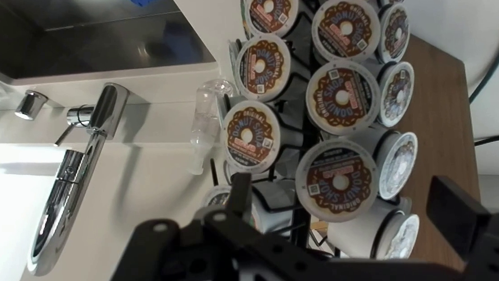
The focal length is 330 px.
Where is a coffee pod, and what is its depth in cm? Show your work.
Position in the image: (337, 180)
Edges: (334, 139), (339, 222)
Span in the image = sqrt((339 - 334)**2 + (222 - 139)**2) = 83 px
Actual span ~ 5.0 cm
Distance from the camera = focal length * actual span / span in the image = 330 * 5.0 / 83 = 19.9 cm
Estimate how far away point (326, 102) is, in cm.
22.1
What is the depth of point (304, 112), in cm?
25.9
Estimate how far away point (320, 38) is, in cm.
24.2
